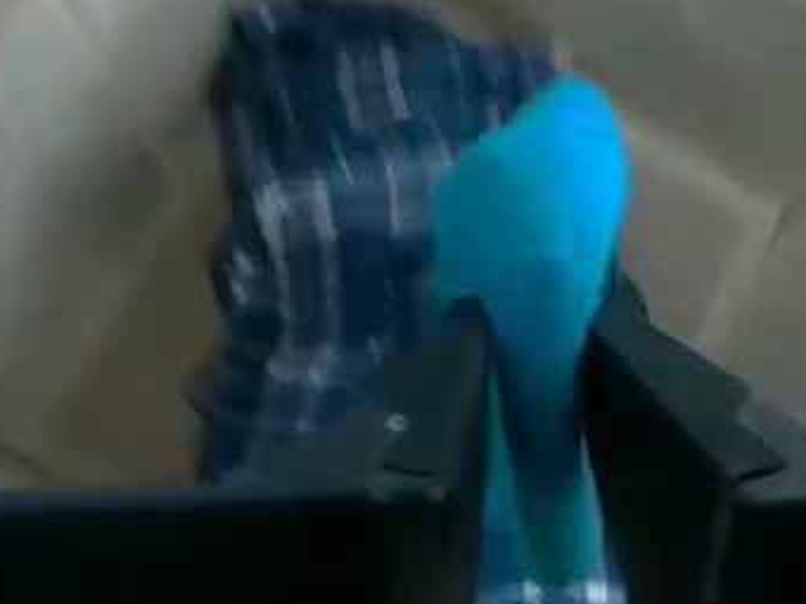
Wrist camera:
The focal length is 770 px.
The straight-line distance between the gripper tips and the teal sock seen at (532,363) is 1cm.
